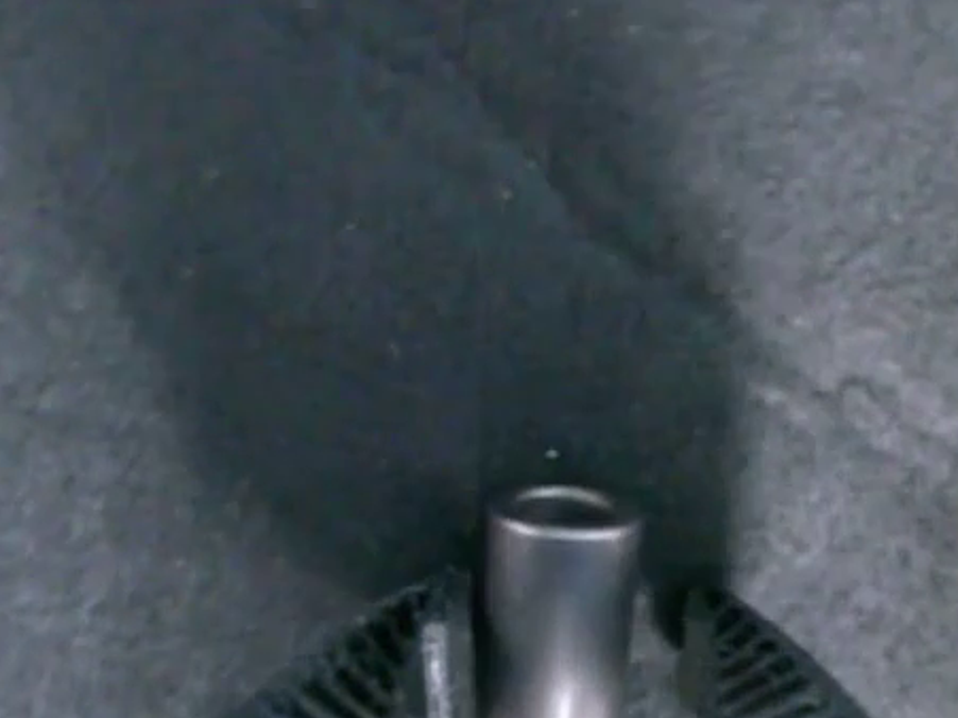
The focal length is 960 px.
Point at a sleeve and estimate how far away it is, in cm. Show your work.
Location: (561, 642)
Edge pixels: (482, 638), (628, 653)
Span in the image = sqrt((628 - 482)^2 + (653 - 638)^2) = 147 px
Real span ≈ 1.8 cm
Depth = focal length * real span / span in the image = 960 * 1.8 / 147 = 11.8 cm
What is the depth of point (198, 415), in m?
0.131
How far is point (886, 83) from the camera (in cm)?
11.3
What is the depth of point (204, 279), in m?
0.126
